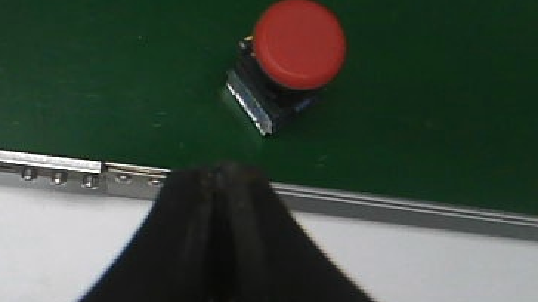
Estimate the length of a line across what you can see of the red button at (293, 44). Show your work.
Actual size: about 3.9 cm
Edge pixels: (253, 44), (345, 44)
Apparent size = 345 - 253 = 92 px
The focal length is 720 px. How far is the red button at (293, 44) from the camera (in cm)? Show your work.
Distance = focal length * actual size / apparent size = 720 * 3.9 / 92 = 30.5 cm
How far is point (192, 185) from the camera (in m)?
0.111
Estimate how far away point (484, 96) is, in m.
0.371
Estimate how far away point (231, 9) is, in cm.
37.3
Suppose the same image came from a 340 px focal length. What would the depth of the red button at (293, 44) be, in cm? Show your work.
Distance = focal length * actual size / apparent size = 340 * 3.9 / 92 = 14.4 cm
